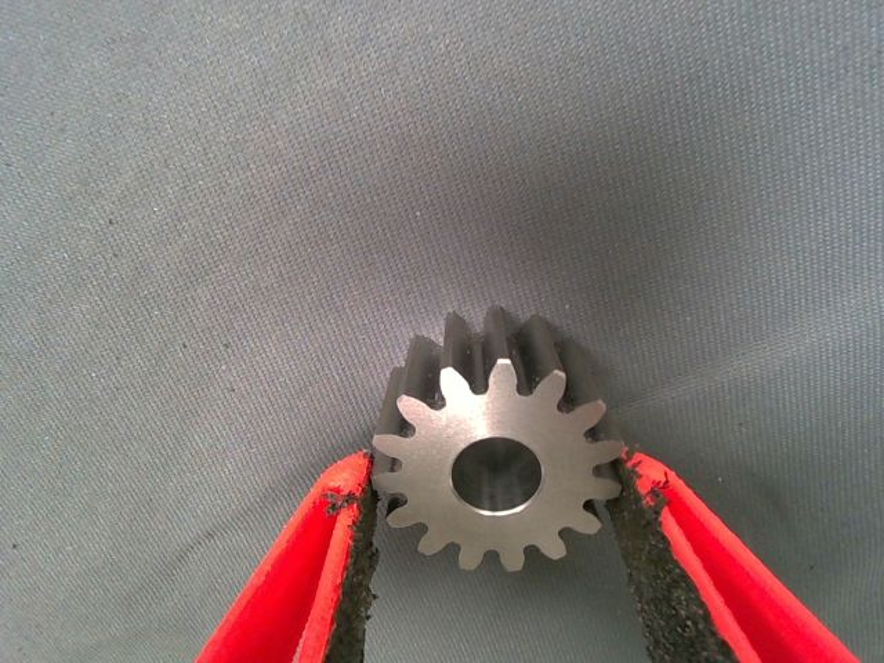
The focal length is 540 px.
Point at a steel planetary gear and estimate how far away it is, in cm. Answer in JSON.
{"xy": [489, 456], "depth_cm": 9.5}
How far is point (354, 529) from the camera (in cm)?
7.6
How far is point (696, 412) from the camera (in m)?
0.107
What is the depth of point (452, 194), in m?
0.092
